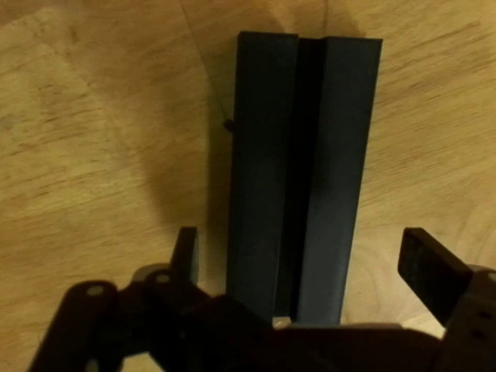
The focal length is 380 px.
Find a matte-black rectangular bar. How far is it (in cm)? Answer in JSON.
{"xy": [352, 53], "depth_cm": 16.3}
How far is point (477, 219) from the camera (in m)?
0.21
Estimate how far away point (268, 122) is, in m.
0.17
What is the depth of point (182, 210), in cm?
20.0
